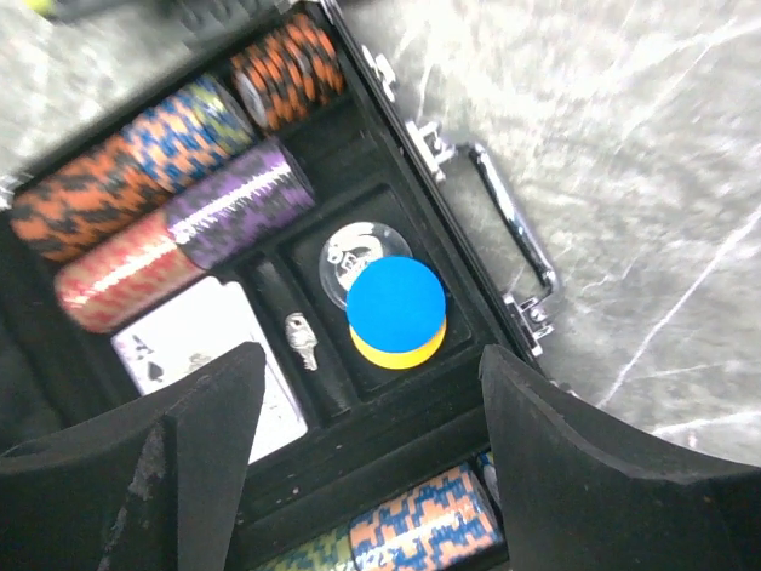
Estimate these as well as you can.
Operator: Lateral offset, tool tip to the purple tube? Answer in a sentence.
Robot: Taken left-right from the claw, the purple tube is located 59 millimeters to the left.
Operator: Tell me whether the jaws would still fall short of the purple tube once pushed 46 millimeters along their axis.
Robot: yes
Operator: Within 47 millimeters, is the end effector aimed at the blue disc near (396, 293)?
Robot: no
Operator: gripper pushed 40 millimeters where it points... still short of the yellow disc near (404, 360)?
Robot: yes
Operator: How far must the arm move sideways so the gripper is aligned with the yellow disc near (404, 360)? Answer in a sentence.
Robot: To be in line with the yellow disc near (404, 360), the fingertips should slide 13 millimeters to the right.
